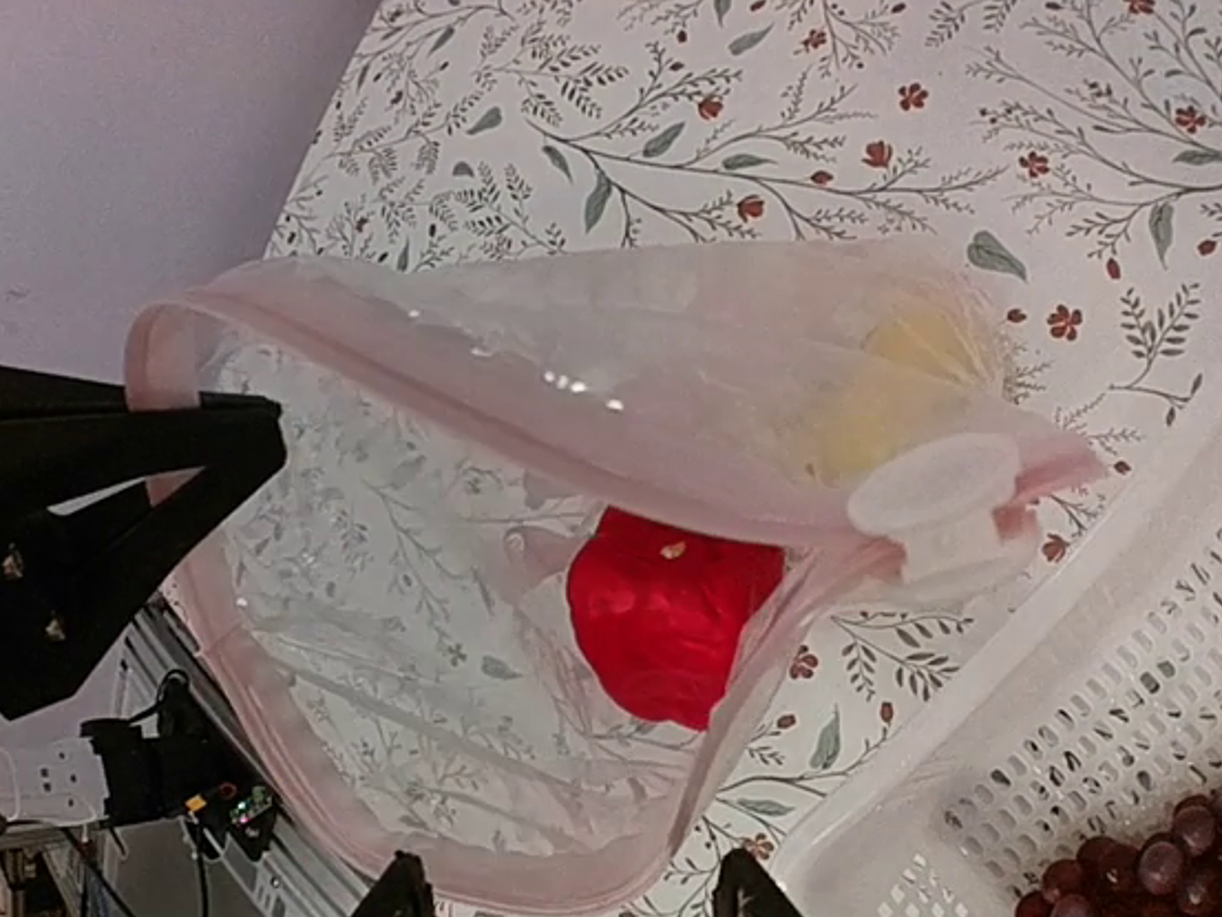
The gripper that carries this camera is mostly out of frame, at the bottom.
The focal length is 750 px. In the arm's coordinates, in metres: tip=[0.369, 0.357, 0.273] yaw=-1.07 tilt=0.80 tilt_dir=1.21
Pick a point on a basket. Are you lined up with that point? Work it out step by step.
Basket: at (1110, 703)
Where the gripper would land if lowered straight down: (896, 674)
Offset right in the image ≈ 0.100 m
Offset up in the image ≈ -0.017 m
Image right, in the arm's axes = (cos(yaw), sin(yaw)) = (cos(-1.07), sin(-1.07)) = (0.480, -0.877)
Image up, in the arm's axes = (-sin(yaw), cos(yaw)) = (0.877, 0.480)
Move = offset right × image right + offset up × image up = 0.100 × (0.480, -0.877) + (-0.017) × (0.877, 0.480) = (0.033, -0.096) m
New position = tip + move = (0.369, 0.357) + (0.033, -0.096) = (0.402, 0.261) m
Distance to move = √(0.033² + (-0.096)²) = 0.102 m
Lined up (within 0.02 m)? 0.102 ≥ 0.02, so no
